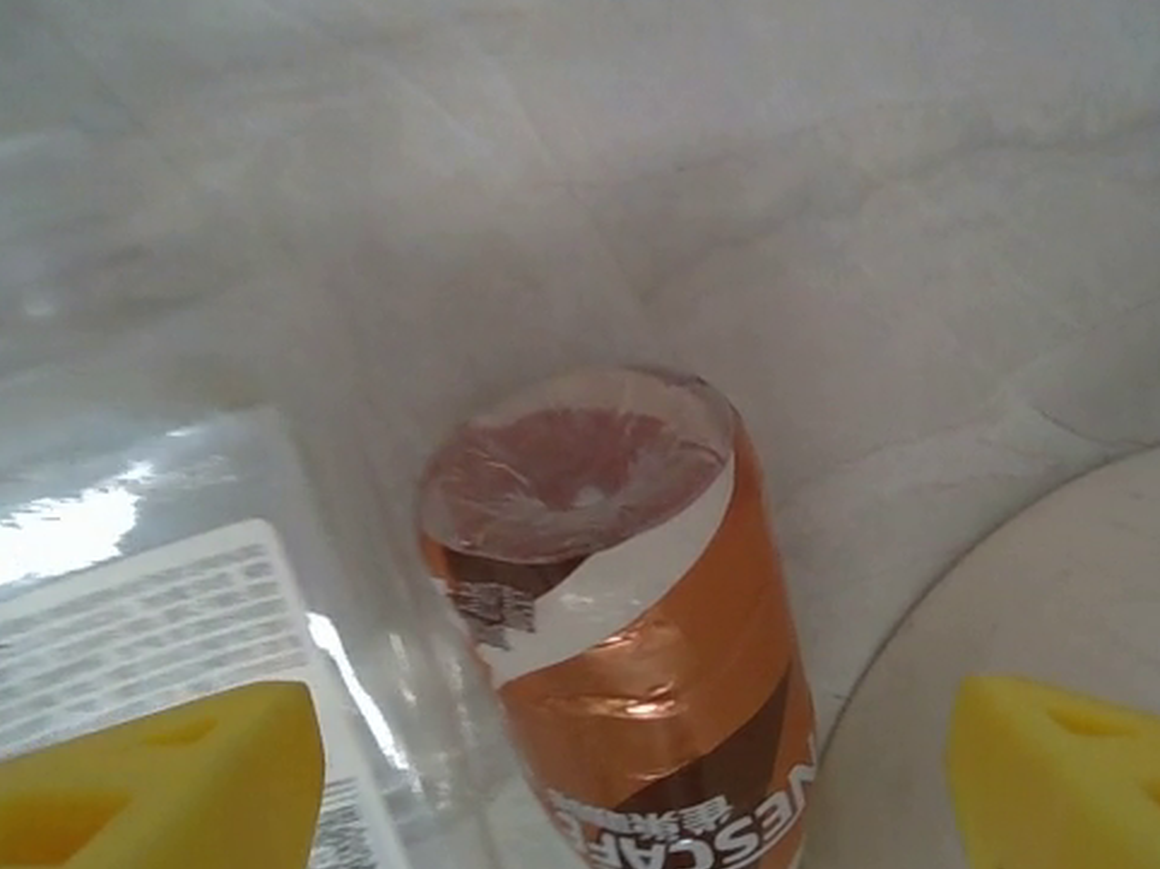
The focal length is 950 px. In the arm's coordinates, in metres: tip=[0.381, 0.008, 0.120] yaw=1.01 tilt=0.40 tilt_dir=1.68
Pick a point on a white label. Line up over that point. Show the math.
White label: pixel (75, 634)
Where the gripper would land: (528, 553)
Offset right in the picture ≈ -0.061 m
Offset up in the picture ≈ -0.006 m
Picture right, in the arm's axes = (cos(yaw), sin(yaw)) = (cos(1.01), sin(1.01)) = (0.532, 0.847)
Picture up, in the arm's axes = (-sin(yaw), cos(yaw)) = (-0.847, 0.532)
Move = offset right · picture right + offset up · picture up = -0.061 · (0.532, 0.847) + (-0.006) · (-0.847, 0.532) = (-0.027, -0.055) m
Goal = tip + move = (0.381, 0.008) + (-0.027, -0.055) = (0.354, -0.047) m
Distance to move = √((-0.027)² + (-0.055)²) = 0.061 m
Already lined up (within 0.02 m)? 0.061 ≥ 0.02, so no
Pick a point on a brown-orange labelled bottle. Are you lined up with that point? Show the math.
Brown-orange labelled bottle: pixel (641, 680)
Where the gripper would land: (528, 553)
Offset right in the picture ≈ 0.016 m
Offset up in the picture ≈ -0.021 m
Picture right, in the arm's axes = (cos(yaw), sin(yaw)) = (cos(1.01), sin(1.01)) = (0.532, 0.847)
Picture up, in the arm's axes = (-sin(yaw), cos(yaw)) = (-0.847, 0.532)
Move = offset right · picture right + offset up · picture up = 0.016 · (0.532, 0.847) + (-0.021) · (-0.847, 0.532) = (0.026, 0.002) m
Goal = tip + move = (0.381, 0.008) + (0.026, 0.002) = (0.407, 0.010) m
Distance to move = √(0.026² + 0.002²) = 0.026 m
Lined up (within 0.02 m)? 0.026 ≥ 0.02, so no
